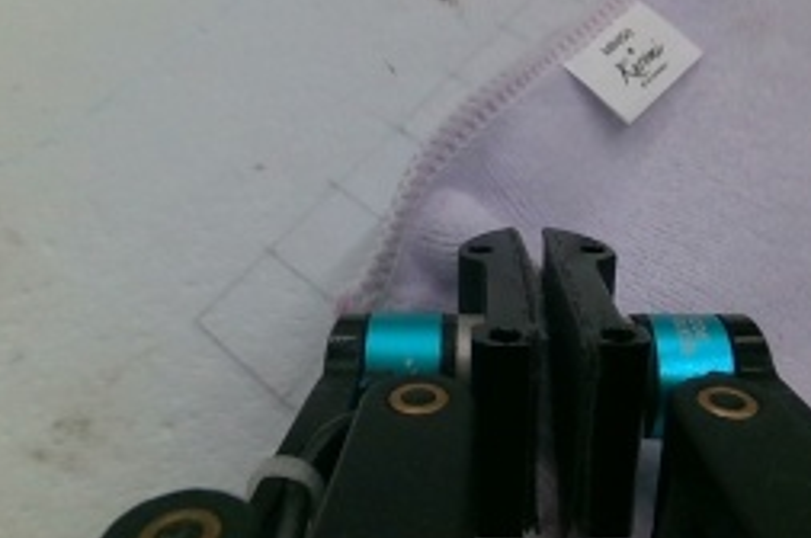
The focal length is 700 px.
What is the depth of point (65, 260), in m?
0.14
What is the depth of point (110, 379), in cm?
12.6
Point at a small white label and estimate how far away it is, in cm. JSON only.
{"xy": [639, 56], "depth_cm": 16.1}
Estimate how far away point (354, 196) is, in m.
0.14
